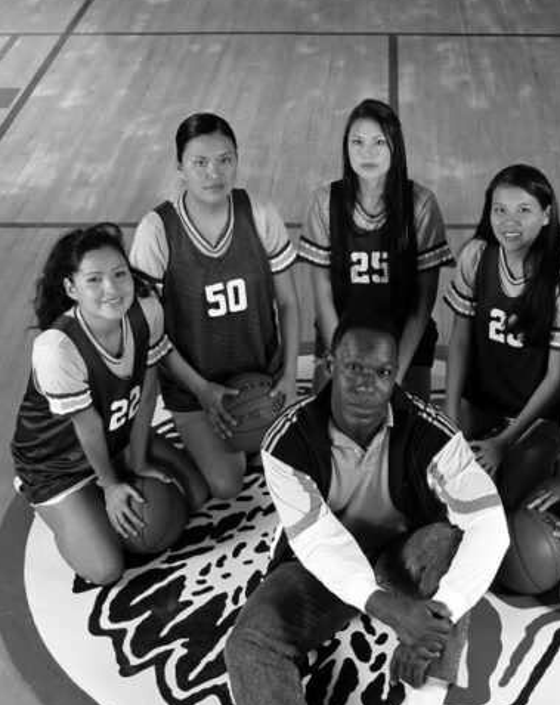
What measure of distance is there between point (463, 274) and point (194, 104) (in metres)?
3.79

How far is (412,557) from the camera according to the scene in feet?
9.64

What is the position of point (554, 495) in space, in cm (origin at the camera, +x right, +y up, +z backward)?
(75, -39, -325)

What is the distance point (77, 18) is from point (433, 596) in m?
6.41

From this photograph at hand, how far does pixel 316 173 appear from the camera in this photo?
609cm

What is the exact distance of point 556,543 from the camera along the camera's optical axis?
10.5 feet

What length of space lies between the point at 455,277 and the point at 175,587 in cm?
121

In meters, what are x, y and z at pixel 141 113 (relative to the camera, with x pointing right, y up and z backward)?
(-0.76, 1.33, -6.84)

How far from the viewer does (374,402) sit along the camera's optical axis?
2745 mm

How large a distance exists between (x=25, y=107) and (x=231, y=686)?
4856mm

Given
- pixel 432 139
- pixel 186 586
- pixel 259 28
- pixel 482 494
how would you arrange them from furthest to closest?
pixel 259 28 > pixel 432 139 > pixel 186 586 > pixel 482 494

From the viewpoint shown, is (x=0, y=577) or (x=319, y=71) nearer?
(x=0, y=577)

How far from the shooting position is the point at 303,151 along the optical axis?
630cm

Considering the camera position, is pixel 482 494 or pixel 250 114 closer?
pixel 482 494

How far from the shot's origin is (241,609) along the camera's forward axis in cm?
316

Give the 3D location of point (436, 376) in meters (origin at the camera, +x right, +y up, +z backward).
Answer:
(0.56, -0.09, -4.30)

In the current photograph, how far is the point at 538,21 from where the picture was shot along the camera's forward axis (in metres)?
8.05

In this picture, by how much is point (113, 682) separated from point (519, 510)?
1185mm

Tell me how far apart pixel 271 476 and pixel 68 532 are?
0.81 metres

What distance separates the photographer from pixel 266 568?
3437mm

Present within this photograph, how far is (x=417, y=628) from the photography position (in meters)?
2.69

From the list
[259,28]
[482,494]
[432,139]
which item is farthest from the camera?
[259,28]
